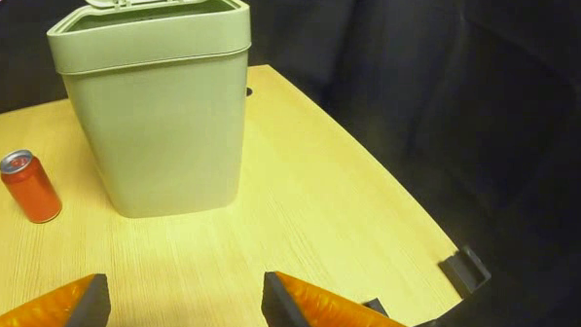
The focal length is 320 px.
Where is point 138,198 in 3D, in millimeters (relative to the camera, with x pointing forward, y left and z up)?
(349, 183, -51)

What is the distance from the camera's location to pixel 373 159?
551 mm

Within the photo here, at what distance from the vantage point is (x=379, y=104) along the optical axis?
32.59 inches

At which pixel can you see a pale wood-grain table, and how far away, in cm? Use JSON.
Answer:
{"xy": [190, 295], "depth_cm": 30.6}

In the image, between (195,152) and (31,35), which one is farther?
(31,35)

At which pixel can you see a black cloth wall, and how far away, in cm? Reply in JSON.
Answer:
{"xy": [414, 3], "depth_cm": 61.7}

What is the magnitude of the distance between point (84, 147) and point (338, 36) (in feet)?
2.331

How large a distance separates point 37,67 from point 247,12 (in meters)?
0.534

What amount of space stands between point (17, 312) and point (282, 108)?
611mm

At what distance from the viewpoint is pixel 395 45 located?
71.3cm

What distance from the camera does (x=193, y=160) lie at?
1.105 ft

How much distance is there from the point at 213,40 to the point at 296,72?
625 millimetres

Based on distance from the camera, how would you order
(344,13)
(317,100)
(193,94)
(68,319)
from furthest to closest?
(317,100) > (344,13) > (193,94) > (68,319)

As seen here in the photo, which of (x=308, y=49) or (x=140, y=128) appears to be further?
(x=308, y=49)

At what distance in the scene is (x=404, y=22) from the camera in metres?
0.664

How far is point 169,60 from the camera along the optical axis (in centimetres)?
24.2

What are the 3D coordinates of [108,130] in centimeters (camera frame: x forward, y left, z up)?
(27.0, 17.8, 3.7)

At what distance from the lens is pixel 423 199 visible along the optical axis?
2.682 feet

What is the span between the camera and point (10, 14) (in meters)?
0.337
